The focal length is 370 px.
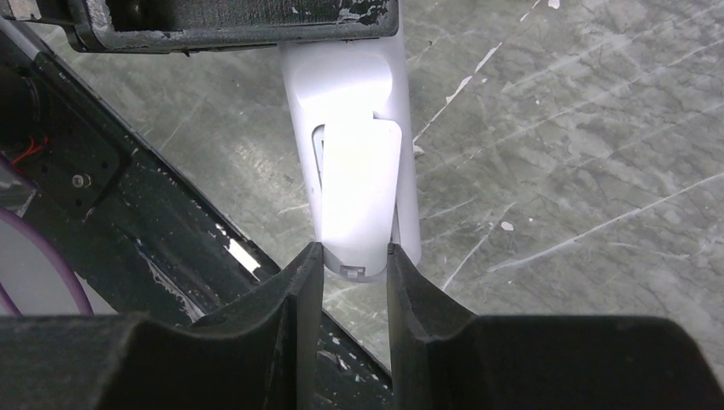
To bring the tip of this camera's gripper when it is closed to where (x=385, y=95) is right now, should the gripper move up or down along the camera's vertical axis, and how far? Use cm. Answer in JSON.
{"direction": "up", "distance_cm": 5.6}

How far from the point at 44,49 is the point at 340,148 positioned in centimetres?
31.8

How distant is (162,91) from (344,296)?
0.684ft

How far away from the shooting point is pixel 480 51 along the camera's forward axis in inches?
9.40

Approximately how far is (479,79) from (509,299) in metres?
0.148

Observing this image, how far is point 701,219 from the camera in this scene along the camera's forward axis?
225mm

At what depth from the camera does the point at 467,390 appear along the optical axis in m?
0.036

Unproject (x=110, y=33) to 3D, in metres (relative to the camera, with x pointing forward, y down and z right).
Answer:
(0.097, -0.045, -0.068)

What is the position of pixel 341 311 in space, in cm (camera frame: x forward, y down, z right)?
(27.3, 8.0, -2.0)

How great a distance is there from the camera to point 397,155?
0.438 feet

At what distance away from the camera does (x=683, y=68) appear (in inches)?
8.64

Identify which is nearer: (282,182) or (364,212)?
(364,212)

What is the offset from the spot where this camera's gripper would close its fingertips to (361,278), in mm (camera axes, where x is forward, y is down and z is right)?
(4, 12, 3)

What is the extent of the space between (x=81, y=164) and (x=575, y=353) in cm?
35.8

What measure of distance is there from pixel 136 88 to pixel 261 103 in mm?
106

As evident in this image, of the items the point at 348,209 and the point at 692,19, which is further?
the point at 692,19

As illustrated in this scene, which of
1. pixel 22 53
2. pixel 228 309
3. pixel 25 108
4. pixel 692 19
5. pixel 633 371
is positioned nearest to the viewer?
pixel 633 371

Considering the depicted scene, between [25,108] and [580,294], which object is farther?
[25,108]

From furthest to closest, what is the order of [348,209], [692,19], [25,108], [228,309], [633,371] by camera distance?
[25,108] > [692,19] > [348,209] > [228,309] > [633,371]

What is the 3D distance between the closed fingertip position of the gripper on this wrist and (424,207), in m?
0.115

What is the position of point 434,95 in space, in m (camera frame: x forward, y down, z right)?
(0.246, -0.072, 0.044)

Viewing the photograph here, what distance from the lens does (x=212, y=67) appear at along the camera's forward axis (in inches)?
10.73

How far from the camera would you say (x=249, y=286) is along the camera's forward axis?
28.3cm

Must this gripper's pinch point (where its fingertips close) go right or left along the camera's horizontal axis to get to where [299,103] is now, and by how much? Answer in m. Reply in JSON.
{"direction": "left", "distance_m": 0.019}

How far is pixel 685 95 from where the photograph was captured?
0.221 meters

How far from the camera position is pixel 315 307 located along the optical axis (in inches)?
4.42
